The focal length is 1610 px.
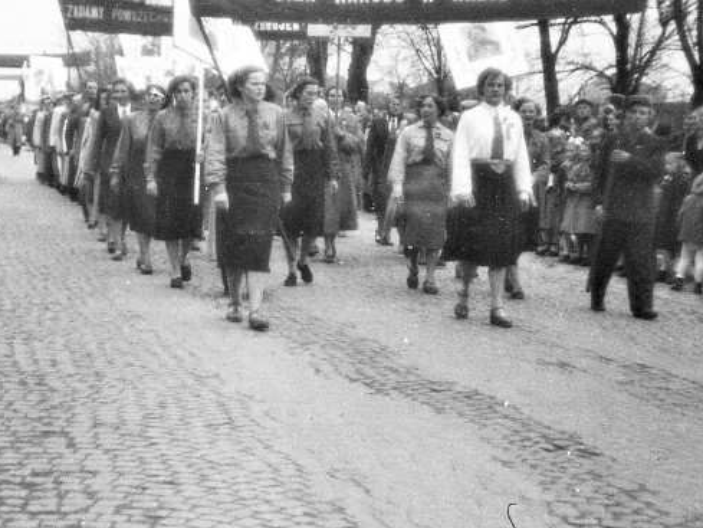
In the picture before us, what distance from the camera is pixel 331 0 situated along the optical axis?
10.8 metres

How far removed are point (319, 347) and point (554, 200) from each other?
28.2 feet

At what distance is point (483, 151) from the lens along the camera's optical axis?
461 inches

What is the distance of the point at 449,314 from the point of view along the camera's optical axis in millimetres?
12052

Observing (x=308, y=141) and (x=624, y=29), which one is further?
(x=624, y=29)

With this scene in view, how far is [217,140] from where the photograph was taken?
10.8 metres

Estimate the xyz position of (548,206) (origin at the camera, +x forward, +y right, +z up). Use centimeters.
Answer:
(1834, 224, 66)

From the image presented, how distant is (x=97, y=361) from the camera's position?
9.23m

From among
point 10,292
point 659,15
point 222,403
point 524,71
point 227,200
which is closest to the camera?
point 222,403

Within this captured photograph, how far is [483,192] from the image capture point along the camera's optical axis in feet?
38.5

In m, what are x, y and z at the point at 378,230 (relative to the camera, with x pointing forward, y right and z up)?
(19.66, 0.33, 0.41)

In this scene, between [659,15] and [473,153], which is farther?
[659,15]

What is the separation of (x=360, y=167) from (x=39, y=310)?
33.8 feet

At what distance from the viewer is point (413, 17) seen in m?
10.7

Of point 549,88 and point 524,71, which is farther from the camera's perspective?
point 549,88

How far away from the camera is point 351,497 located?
19.6ft

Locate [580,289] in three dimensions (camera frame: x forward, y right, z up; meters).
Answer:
(14.58, 2.07, -0.23)

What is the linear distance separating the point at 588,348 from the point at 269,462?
4.22 metres

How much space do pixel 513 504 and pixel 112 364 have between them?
3.75 metres

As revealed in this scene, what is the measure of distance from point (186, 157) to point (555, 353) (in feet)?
16.3

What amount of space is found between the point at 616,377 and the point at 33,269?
7.51 meters

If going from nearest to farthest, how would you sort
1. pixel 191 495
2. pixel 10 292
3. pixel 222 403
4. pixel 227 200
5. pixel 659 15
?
pixel 191 495 < pixel 222 403 < pixel 227 200 < pixel 10 292 < pixel 659 15

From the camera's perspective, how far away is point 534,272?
1643 centimetres
